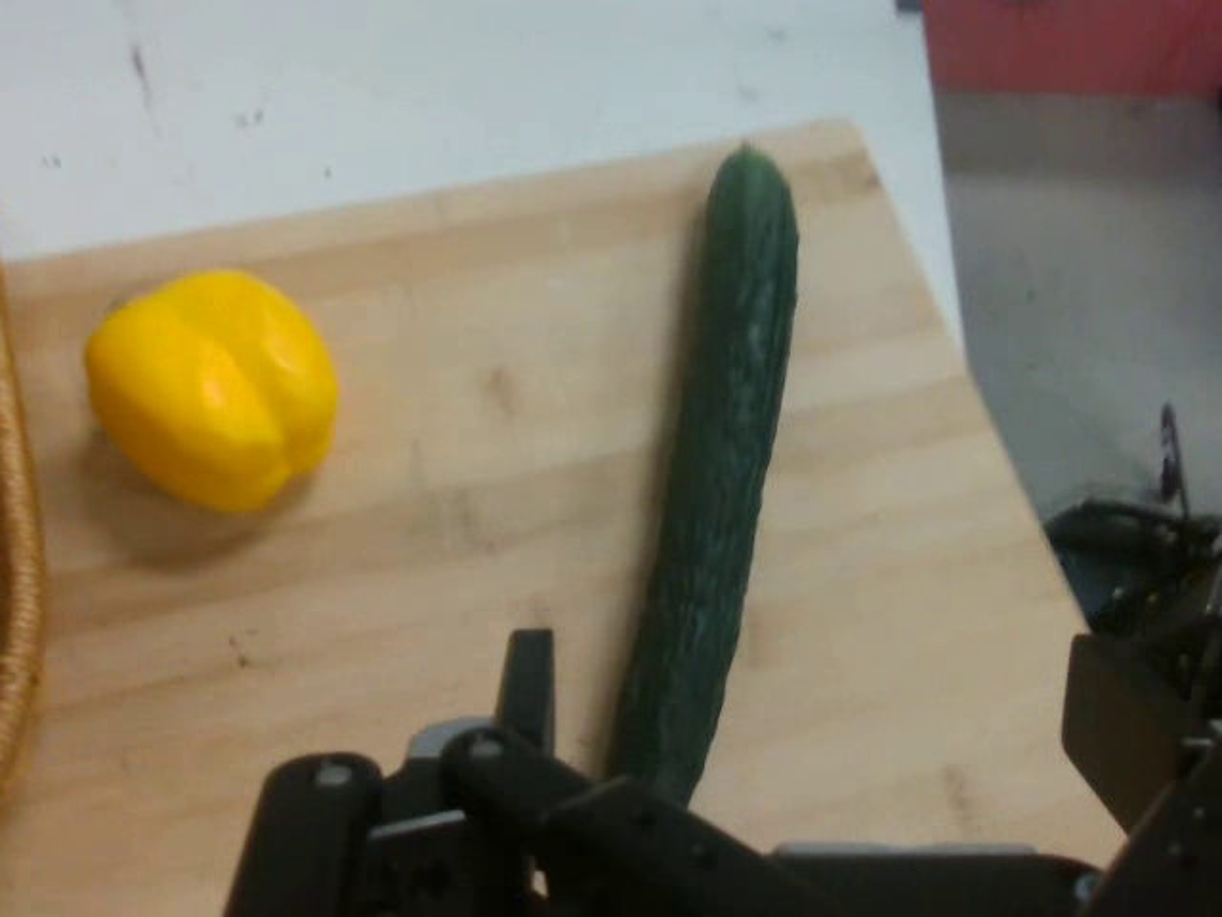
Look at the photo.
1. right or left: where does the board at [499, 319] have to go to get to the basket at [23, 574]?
left
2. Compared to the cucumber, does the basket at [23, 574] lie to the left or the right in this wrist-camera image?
left
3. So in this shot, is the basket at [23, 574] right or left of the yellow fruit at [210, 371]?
left
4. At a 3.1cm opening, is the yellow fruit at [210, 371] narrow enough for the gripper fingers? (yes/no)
No
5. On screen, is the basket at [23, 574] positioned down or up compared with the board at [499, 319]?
down
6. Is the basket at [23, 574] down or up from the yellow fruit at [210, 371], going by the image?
down
